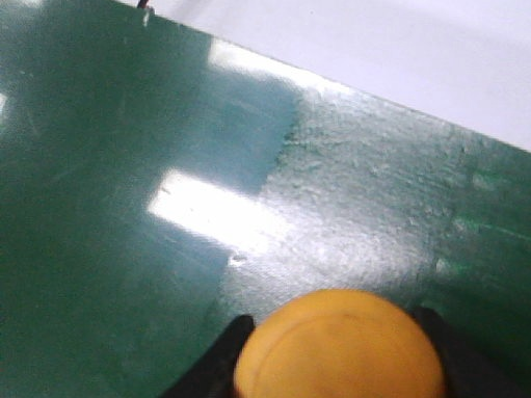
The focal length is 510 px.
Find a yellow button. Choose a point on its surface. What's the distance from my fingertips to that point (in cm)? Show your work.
Where the fingertips would meet: at (339, 351), depth ~ 11.7 cm
Yellow button: at (340, 393), depth ~ 8.2 cm
Forward = object depth - fingertip depth = 8.2 - 11.7 = -3.5 cm
Right of the fingertips ~ 0.0 cm
Down from the fingertips ~ -0.3 cm
Straight-line distance = sqrt(forward**2 + right**2 + down**2) = sqrt((-3.5)**2 + 0.0**2 + (-0.3)**2) = 3.5 cm
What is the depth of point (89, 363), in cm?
17.2
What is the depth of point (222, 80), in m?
0.18
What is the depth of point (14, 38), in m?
0.20
